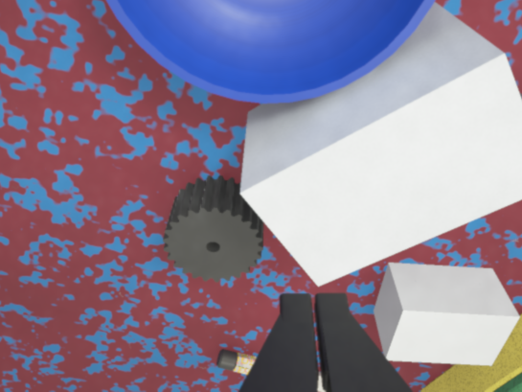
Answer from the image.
Query: Shift needed to aim at the block at (442, 314), excluding any forward motion? [cm]
Result: right by 6.7; down by 6.5
Query: Is the gear at (210, 222) on the gripper's right or left side?
Result: left
Query: Is the block at (394, 152) left or right of the gripper, and by how much? [cm]
Result: right by 2.3
Query: Is the gripper currently to the right of the spot at (496, 243), so that it must move left?
Result: No
Query: Aligning with the spot at (394, 320). Lateral correction? Vertical correction? [cm]
Result: right by 4.7; down by 7.5
Query: Looking at this wrist-camera photo, should the end effector go up or down to be pointed right at the block at (394, 152)?
Result: up
Query: From the wrist camera view, is the spot at (165, 215) on the gripper's left side?
Result: Yes
Query: How far should the end effector advance along its axis to be level with the gear at (210, 222)? [cm]
Result: 5.6
